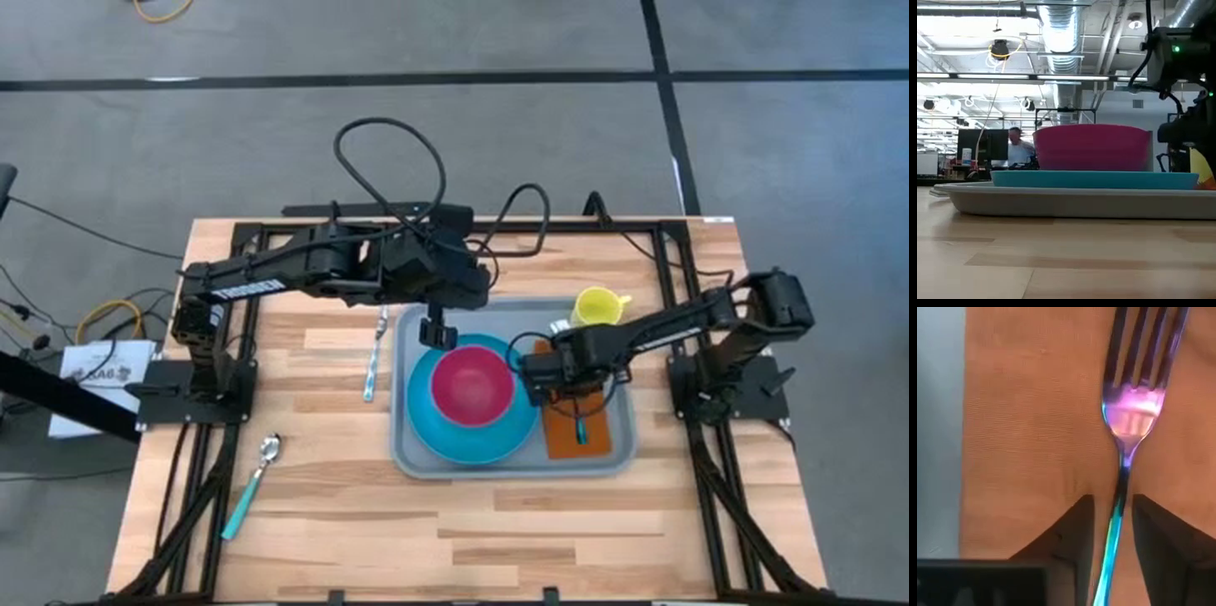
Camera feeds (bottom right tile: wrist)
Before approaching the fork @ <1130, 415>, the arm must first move 0.5 cm to the right and 3.5 cm up.
